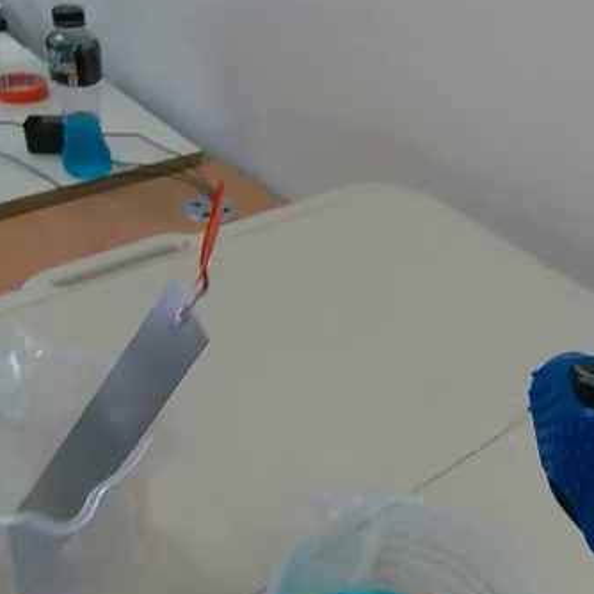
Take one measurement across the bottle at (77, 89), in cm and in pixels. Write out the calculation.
Actual size ≈ 22.6 cm
Edge pixels: (69, 3), (86, 179)
Size in the image = √((86 - 69)² + (179 - 3)²) = 177 px
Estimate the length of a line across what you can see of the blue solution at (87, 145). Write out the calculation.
Actual size ≈ 8.9 cm
Edge pixels: (87, 112), (87, 178)
Size in the image = 178 - 112 = 66 px
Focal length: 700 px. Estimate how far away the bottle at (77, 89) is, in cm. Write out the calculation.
Depth = focal length · actual size / size in the image = 700 · 22.6 / 177 = 89.4 cm
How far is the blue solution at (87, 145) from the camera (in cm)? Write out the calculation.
Depth = focal length · actual size / size in the image = 700 · 8.9 / 66 = 94.4 cm
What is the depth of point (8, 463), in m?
0.318
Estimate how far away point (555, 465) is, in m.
0.110
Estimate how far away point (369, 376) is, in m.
0.436
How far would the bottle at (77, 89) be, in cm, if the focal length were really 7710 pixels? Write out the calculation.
Depth = focal length · actual size / size in the image = 7710 · 22.6 / 177 = 984.4 cm
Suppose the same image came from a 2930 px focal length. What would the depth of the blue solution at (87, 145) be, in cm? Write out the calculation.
Depth = focal length · actual size / size in the image = 2930 · 8.9 / 66 = 395.1 cm
